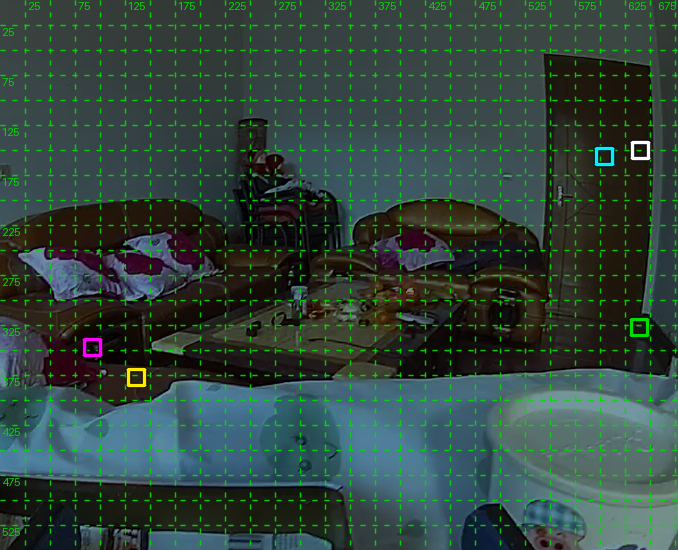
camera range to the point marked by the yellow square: 4.9 feet
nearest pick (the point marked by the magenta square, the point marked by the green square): the point marked by the magenta square
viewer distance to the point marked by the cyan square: 12.9 feet
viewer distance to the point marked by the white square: 12.5 feet
